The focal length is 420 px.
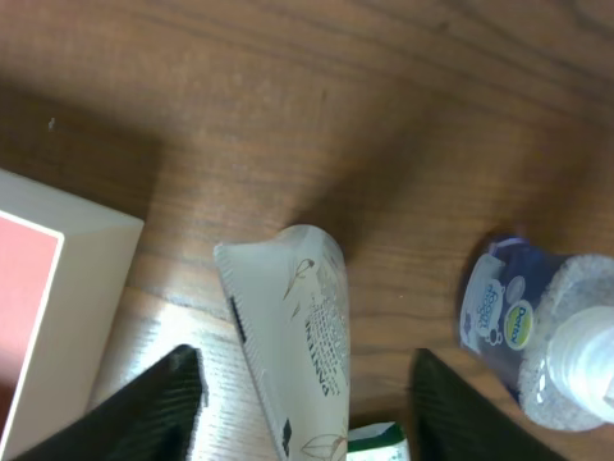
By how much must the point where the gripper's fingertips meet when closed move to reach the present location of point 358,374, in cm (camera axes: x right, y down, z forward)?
(3.7, 6.4, 19.0)

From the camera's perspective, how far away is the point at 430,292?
279 mm

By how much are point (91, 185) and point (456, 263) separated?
24.9cm

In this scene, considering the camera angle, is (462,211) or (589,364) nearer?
(589,364)

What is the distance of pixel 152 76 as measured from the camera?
268mm

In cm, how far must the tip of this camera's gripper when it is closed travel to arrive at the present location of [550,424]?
15.5

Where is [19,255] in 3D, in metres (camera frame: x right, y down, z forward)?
(-0.196, 0.017, 0.279)

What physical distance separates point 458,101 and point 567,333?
0.526ft

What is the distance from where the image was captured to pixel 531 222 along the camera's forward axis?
0.900ft

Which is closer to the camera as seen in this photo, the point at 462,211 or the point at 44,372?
the point at 44,372

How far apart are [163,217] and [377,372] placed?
179mm

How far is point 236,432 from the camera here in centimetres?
28.9

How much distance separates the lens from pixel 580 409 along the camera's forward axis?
178mm

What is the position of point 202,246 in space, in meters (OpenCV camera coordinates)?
(-0.070, 0.011, 0.278)

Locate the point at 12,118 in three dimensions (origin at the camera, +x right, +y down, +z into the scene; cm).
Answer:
(-19.7, -7.5, 27.1)

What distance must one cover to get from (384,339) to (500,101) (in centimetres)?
17.4

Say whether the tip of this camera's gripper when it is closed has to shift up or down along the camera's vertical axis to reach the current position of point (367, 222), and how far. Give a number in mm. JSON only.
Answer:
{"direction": "up", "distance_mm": 40}

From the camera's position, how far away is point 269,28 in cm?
26.5

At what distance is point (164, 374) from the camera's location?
0.264ft

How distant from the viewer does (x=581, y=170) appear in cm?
27.1

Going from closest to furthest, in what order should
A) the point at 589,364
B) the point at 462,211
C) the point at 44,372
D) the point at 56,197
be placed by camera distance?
the point at 589,364 → the point at 44,372 → the point at 56,197 → the point at 462,211

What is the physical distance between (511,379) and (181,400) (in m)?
0.174

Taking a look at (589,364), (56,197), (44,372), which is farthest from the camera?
(56,197)

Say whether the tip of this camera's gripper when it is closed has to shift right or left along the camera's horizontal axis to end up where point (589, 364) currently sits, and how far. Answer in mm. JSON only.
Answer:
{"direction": "right", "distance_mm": 105}

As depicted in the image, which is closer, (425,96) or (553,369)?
(553,369)

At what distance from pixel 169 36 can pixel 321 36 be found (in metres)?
0.099

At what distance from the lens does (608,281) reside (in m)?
0.177
